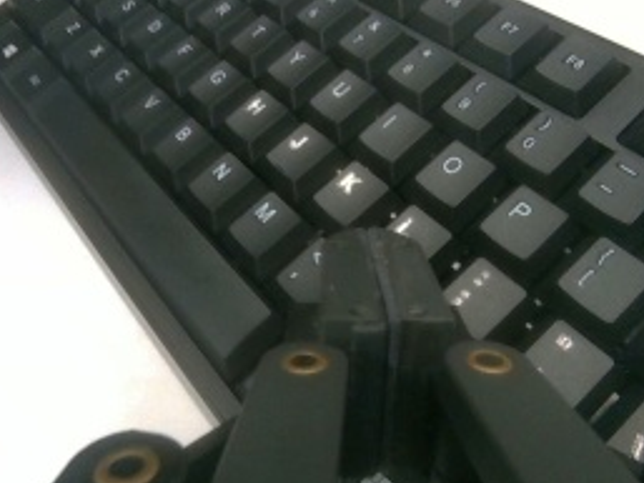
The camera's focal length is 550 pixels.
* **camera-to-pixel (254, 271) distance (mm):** 126
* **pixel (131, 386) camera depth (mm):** 134
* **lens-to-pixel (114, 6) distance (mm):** 188
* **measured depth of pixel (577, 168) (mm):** 120
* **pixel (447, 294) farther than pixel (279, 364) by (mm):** 40
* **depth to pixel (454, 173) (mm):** 123
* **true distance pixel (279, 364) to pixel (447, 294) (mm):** 51
